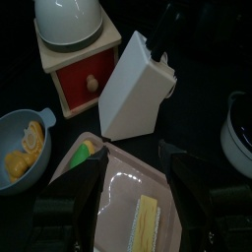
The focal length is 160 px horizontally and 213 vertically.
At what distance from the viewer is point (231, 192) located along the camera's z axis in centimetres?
7.1

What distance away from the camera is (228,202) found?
70 mm

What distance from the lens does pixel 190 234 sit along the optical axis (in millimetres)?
98

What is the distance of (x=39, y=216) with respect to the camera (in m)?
0.069

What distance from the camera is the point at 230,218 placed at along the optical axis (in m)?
0.070

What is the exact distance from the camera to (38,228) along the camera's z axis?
69 mm

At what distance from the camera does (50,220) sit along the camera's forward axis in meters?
0.069

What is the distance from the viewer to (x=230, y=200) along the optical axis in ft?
0.231

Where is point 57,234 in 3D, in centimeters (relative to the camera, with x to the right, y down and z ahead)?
(-3.1, 3.7, 6.9)

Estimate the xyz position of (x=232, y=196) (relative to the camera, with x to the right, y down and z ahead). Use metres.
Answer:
(0.049, 0.024, 0.071)

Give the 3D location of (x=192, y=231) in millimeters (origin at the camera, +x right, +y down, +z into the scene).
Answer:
(43, 51, 99)

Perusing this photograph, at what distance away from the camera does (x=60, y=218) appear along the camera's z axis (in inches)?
2.72
